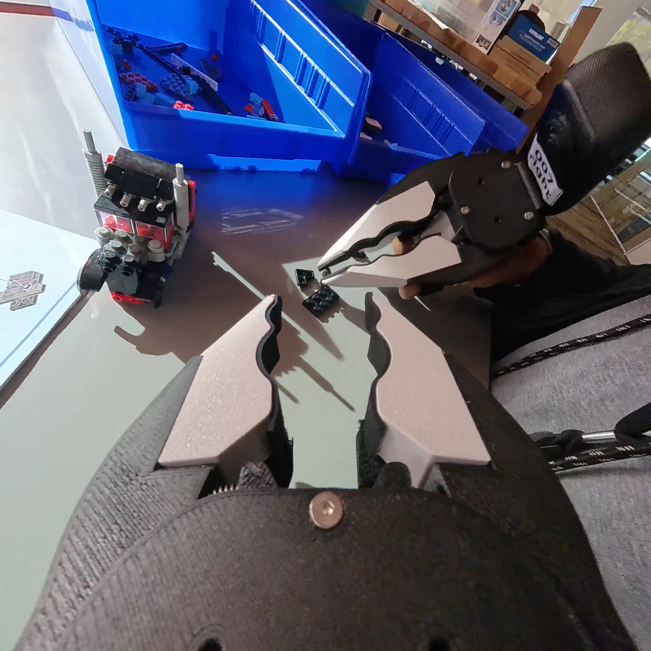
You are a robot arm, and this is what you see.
Can you measure the instruction booklet at column 28, row 281 to the black studded plate at column 318, row 303 in inches? Round it. Write numbers in words.
Answer:
seven inches
Which lies at a shorter distance from the camera: the spot at column 412, row 237 or the instruction booklet at column 28, row 281?
Answer:
the instruction booklet at column 28, row 281
So how far away from us is the black studded plate at column 318, row 303 in this picture in inches? Round it. Write numbers in words.
Answer:
nine inches
Estimate how far from the lens the spot at column 216, row 168 is. I need it in inches. Round it. Write numbers in words.
Answer:
ten inches
does the spot at column 356, row 193 sit closer to the lens than the spot at column 91, row 117 does
Answer:
no
how far is it the spot at column 412, row 237 to the spot at column 356, row 193
I need it in inches. Round it. Write numbers in words.
Answer:
five inches
what is the distance from camera to the spot at column 243, row 48 minus the distance to the spot at column 284, row 284
I need it in inches. Round it. Write numbers in words.
Answer:
six inches
camera to the spot at column 538, row 536 distance pls
I need it in inches. Round it. Write numbers in words.
Answer:
two inches
